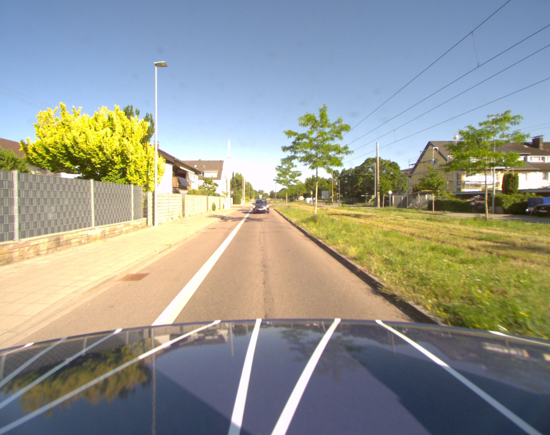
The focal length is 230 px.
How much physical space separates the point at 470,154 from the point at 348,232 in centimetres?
931

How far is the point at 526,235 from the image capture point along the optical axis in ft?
34.5

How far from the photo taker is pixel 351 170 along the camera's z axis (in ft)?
231

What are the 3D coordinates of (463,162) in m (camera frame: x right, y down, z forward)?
(11.26, -3.33, 14.68)

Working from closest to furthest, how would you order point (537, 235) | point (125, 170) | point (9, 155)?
point (537, 235) → point (125, 170) → point (9, 155)

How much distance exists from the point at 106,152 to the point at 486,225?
20.8m

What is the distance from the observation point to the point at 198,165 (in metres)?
66.1

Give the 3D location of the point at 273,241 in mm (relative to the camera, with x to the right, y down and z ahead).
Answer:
(-85, 973, 9655)

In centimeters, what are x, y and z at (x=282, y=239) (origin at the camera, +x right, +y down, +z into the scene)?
(30, 91, 1024)

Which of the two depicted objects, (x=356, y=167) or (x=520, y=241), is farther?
(x=356, y=167)

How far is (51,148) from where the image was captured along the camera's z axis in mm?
10345

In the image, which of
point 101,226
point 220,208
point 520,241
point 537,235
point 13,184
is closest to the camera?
point 13,184

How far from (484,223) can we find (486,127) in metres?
5.26

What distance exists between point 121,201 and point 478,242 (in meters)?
13.6

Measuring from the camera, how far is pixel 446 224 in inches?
580

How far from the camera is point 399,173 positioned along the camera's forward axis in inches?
2339

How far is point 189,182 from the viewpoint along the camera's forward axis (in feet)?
105

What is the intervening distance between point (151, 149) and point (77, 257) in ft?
29.7

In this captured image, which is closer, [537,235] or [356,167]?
[537,235]

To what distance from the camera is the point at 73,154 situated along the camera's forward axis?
10.5m

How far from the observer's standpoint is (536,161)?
39831mm

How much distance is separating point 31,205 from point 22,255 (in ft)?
4.06

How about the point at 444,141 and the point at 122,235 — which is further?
the point at 444,141
